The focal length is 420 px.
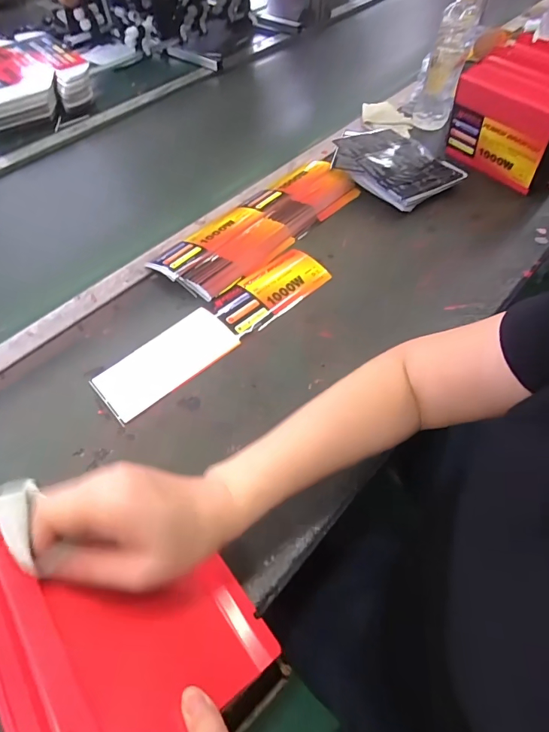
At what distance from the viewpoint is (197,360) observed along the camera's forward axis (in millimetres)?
506

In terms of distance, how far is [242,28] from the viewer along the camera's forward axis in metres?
1.05

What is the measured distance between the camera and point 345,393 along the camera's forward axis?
14.48 inches

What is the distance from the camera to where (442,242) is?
2.051ft

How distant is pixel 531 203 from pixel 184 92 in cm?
76.3

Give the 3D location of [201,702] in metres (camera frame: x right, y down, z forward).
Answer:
(-0.043, 0.195, 0.252)

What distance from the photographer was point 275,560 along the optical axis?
1.283 ft

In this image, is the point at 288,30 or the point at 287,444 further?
the point at 288,30

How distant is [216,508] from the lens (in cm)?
28.8

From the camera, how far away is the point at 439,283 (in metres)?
0.58

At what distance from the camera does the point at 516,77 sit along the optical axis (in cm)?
59.9

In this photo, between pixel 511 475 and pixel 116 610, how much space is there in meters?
0.26

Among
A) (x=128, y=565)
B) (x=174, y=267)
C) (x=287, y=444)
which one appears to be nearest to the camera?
(x=128, y=565)

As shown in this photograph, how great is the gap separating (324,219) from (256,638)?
1.841 feet

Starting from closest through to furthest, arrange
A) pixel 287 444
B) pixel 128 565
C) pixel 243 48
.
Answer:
1. pixel 128 565
2. pixel 287 444
3. pixel 243 48

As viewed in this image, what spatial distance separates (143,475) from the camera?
0.28m

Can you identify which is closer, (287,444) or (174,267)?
(287,444)

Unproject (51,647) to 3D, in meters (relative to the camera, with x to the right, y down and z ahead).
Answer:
(-0.119, 0.149, 0.226)

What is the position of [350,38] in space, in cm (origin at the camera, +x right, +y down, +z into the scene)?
(19.8, -85.5, 107.3)

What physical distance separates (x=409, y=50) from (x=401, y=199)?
0.75 meters

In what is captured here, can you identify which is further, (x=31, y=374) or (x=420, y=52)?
(x=420, y=52)

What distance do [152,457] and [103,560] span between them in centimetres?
19.4

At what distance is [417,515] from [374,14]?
1.24m
